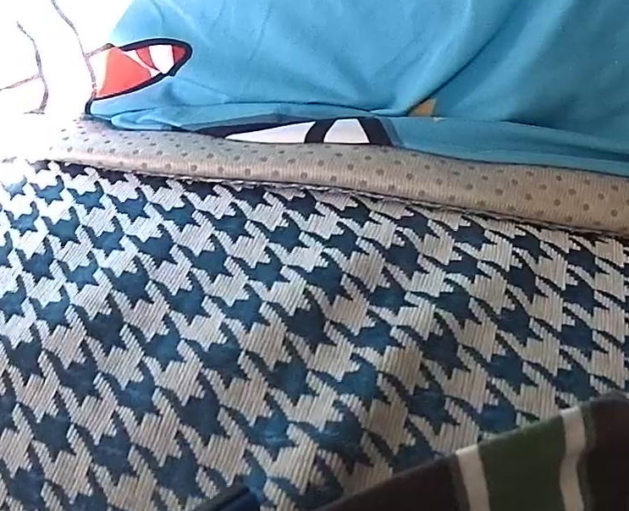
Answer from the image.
For the point at (333,409) versus the point at (333,142), closer to the camera is the point at (333,409).
From the viewpoint of this photo, the point at (170,238) is 260 mm away.
Of the point at (511,322) and the point at (589,149), the shallower in depth is the point at (511,322).
Between the point at (262,102) and the point at (144,382), the one that lies farther from the camera is the point at (262,102).
Straight-line distance, the point at (589,149) to the point at (262,102): 159 mm.
A straight line from the point at (144,382) to the point at (170,238) would be 71 mm long.
